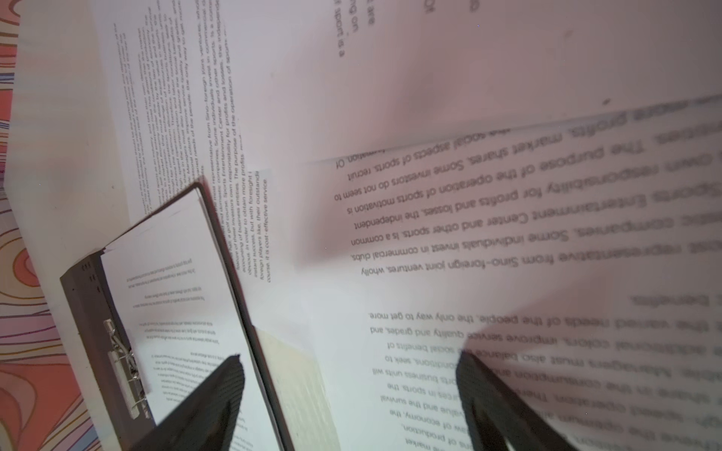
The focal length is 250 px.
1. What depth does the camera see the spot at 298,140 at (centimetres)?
Approximately 11.7 centimetres.
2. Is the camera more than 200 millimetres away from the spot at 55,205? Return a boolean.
True
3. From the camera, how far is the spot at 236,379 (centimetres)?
Approximately 8.9 centimetres.
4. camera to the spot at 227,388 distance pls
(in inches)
Approximately 3.2 inches.
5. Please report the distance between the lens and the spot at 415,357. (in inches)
Approximately 4.2 inches.
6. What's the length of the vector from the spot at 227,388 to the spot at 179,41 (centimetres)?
Approximately 17.5 centimetres.
